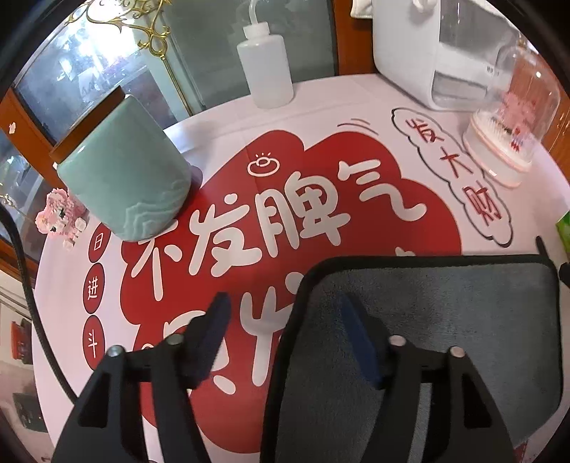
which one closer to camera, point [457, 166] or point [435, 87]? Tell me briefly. It looks like point [457, 166] is nearer.
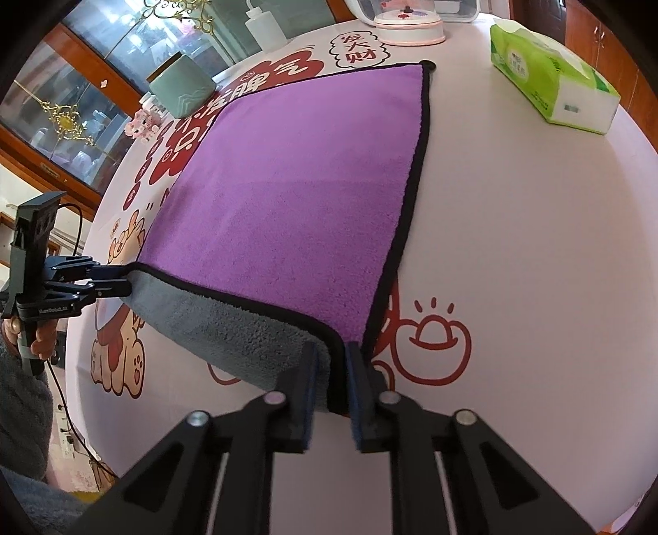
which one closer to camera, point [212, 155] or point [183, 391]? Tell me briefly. It looks like point [183, 391] is nearer.
